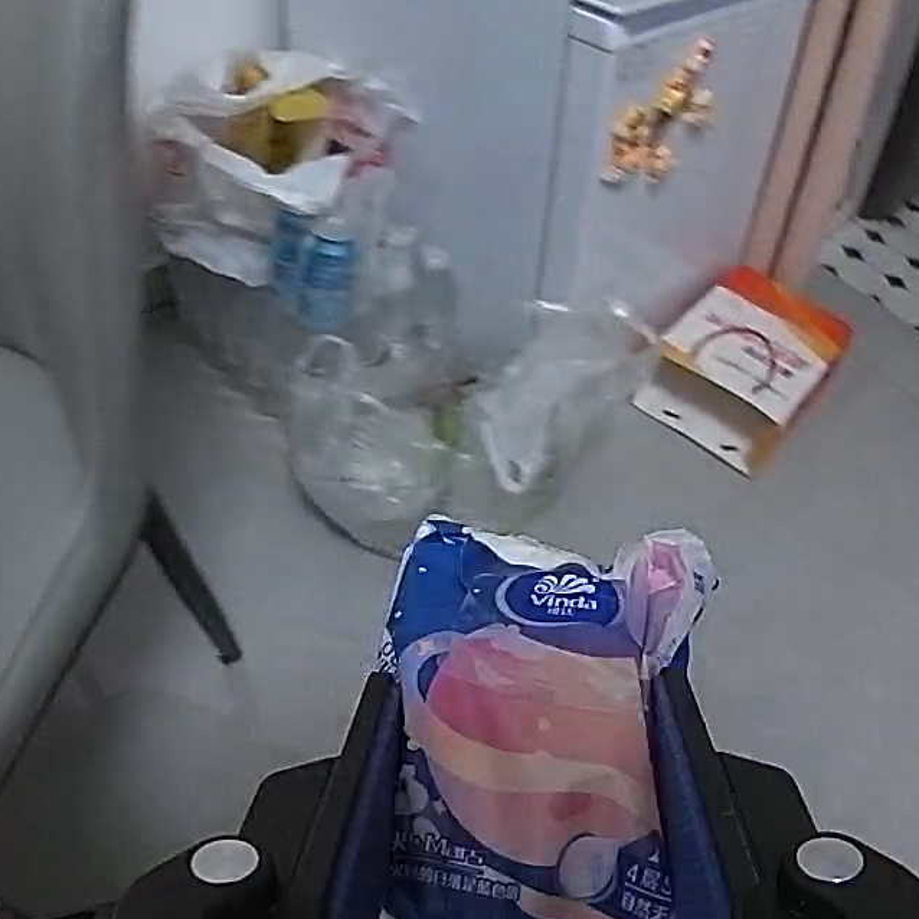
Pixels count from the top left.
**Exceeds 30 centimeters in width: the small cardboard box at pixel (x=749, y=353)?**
No

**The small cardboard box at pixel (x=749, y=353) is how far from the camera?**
115.8 centimeters

